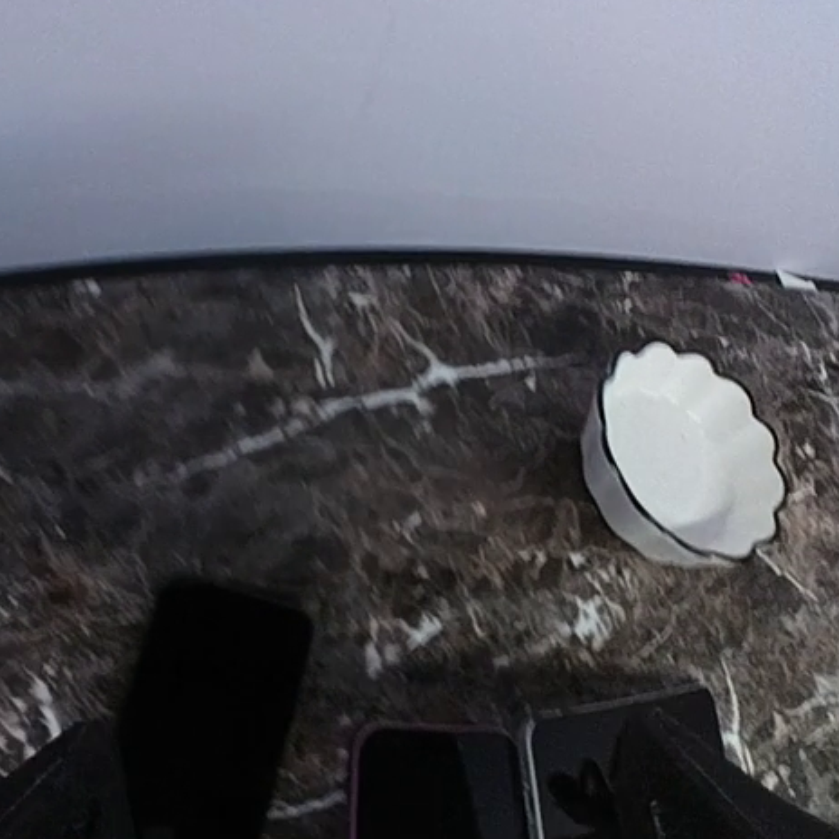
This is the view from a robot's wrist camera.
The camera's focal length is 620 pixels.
How far must the arm move sideways so the gripper is aligned with the phone near (436, 798)? No need to be exact. Tell me briefly.
Something like 1 in right.
What's the image-vertical offset of the phone near (436, 798) from the gripper's line in the wrist camera? No need to be exact. Tell me briefly.
I'd say 4 in down.
From the camera, how far is the bowl near (682, 478)? No need to be exact. Tell me briefly.
Maybe 14 in.
To get my fingers lined up with the bowl near (682, 478), which way and how far do I move sideways? No need to be exact. Tell me briefly.
Roughly 8 in right for the bowl near (682, 478).
